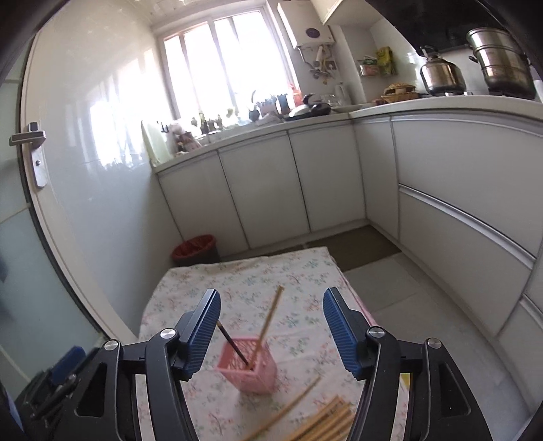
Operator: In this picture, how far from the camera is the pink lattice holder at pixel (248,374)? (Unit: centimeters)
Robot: roughly 26.6 cm
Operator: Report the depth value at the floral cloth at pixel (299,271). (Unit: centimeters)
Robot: roughly 62.1 cm
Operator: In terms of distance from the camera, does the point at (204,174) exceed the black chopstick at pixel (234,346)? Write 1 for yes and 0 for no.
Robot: 1
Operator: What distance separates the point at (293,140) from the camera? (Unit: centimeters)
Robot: roughly 105.9 cm
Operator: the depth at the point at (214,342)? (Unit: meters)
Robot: roughly 0.452 m
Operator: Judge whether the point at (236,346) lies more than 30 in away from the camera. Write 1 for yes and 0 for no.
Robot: 0
